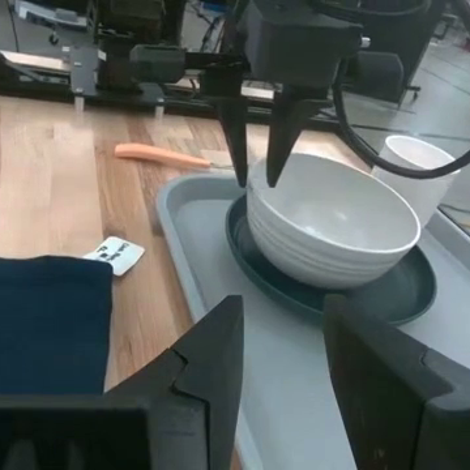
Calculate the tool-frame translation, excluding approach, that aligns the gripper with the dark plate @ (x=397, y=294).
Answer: Right by 12.8 centimetres and down by 12.5 centimetres
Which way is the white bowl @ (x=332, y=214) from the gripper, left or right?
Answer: Right
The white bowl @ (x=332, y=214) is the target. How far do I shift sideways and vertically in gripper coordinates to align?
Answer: Right by 7.5 centimetres and down by 6.8 centimetres
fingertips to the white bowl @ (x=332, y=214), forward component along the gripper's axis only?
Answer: About 29.8 centimetres
